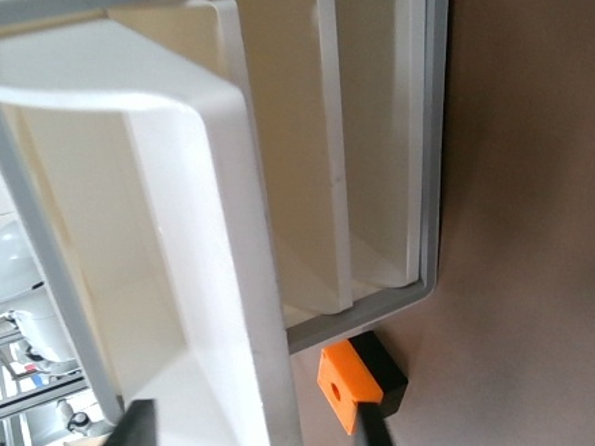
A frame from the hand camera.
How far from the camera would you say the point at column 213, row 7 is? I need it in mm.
285
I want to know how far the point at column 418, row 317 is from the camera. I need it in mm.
504
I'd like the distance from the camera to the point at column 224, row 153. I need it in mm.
160
